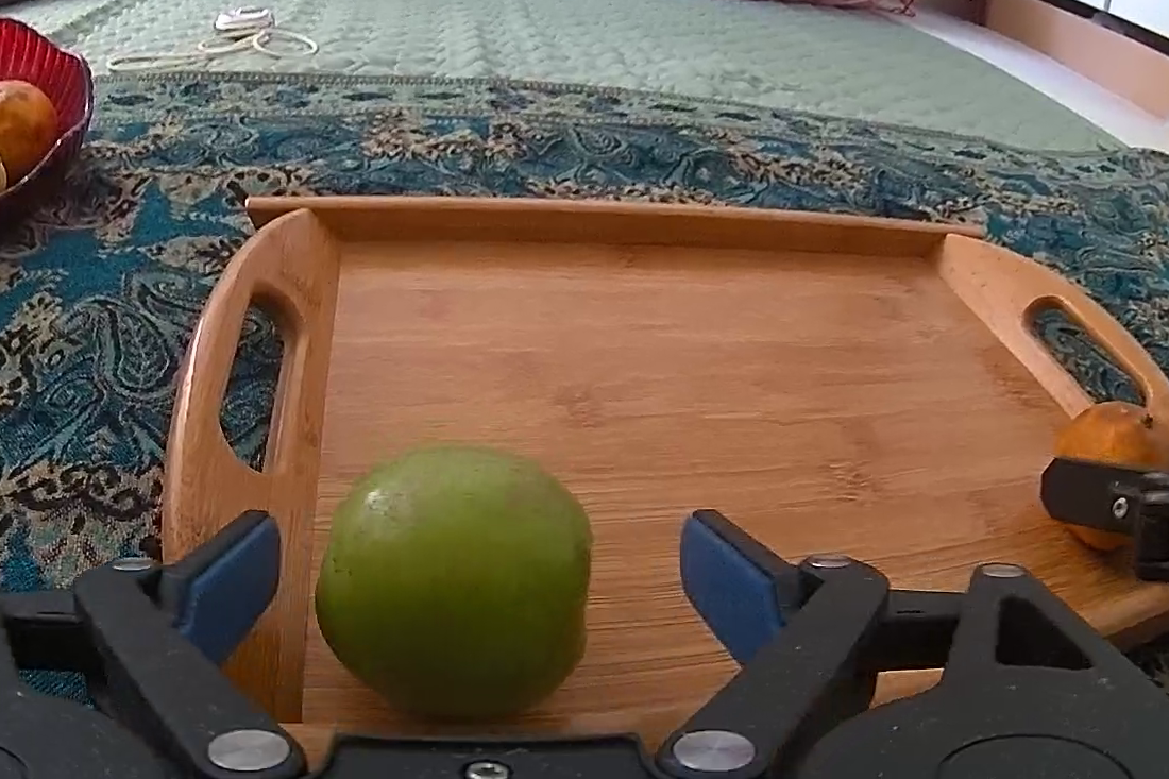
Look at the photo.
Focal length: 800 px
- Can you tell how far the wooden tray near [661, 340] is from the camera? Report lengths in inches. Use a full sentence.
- The camera sees the wooden tray near [661, 340] at a depth of 11.5in.
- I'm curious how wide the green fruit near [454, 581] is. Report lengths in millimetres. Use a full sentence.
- The span of the green fruit near [454, 581] from edge to edge is 51mm.
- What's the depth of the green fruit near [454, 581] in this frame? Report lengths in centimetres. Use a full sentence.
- Along the camera's viewing axis, the green fruit near [454, 581] is 13.6cm out.
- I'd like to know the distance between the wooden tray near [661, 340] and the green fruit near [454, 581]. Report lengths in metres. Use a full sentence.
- As the crow flies, the wooden tray near [661, 340] to the green fruit near [454, 581] is 0.177m.
